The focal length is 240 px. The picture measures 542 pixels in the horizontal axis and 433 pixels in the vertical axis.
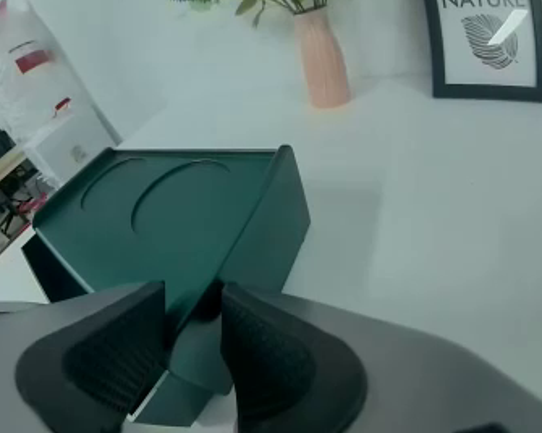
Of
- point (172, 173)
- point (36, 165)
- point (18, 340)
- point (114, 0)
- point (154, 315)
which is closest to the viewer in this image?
point (18, 340)

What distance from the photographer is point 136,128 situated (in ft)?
2.29

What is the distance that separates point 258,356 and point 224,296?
28mm

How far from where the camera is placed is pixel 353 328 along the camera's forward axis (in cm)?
7.9

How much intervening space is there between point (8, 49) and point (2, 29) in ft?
0.27

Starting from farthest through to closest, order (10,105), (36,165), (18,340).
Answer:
1. (36,165)
2. (10,105)
3. (18,340)

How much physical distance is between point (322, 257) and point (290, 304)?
0.10m

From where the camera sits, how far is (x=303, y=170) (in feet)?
0.86

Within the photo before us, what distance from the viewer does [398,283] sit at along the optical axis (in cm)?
16.8

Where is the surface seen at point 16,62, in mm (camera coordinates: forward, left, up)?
(404, 800, 477)

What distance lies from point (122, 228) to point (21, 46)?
91.8cm

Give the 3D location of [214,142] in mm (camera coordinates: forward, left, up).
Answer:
(352, 83, 110)

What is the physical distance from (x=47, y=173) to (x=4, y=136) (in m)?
2.76

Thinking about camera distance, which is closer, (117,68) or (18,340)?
(18,340)

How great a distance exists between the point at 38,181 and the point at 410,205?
3.33 meters

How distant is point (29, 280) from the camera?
236mm

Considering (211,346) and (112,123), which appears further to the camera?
(112,123)

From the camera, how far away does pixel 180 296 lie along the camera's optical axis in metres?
0.12

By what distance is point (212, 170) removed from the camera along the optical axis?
17.9cm

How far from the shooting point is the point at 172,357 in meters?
0.10

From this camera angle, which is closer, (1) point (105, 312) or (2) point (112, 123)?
(1) point (105, 312)

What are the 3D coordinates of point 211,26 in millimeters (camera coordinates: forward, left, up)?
(353, 90, 344)

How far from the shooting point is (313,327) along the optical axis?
0.08m
